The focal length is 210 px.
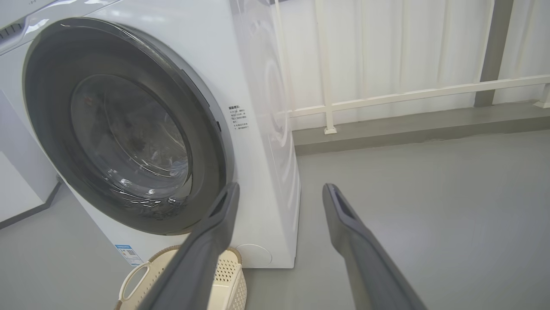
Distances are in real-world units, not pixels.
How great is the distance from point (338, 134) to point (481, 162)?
61.2 cm

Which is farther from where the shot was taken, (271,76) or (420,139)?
(420,139)

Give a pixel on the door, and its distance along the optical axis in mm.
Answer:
(206, 142), 379 mm

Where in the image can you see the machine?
[257, 172]

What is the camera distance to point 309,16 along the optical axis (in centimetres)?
97.8

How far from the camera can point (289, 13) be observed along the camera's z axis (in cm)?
98.4

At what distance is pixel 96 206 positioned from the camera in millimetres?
529

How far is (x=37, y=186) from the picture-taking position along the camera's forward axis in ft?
4.417

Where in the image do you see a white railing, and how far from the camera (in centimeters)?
(386, 96), 106.6 centimeters

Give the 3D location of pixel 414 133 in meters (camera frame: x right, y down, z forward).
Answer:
(0.701, -0.105, 1.021)

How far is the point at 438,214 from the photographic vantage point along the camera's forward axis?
64.9 cm

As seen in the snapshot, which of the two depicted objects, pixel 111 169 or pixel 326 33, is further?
pixel 326 33

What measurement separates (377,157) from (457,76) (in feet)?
1.905

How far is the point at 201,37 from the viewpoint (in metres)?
0.339

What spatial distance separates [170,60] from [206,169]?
0.651ft

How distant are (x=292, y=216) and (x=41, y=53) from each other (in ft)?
2.158

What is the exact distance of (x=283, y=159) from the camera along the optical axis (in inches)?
22.81

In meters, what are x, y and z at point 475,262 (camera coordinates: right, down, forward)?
(0.505, 0.268, 0.491)

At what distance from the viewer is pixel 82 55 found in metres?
0.356

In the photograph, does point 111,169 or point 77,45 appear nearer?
point 77,45
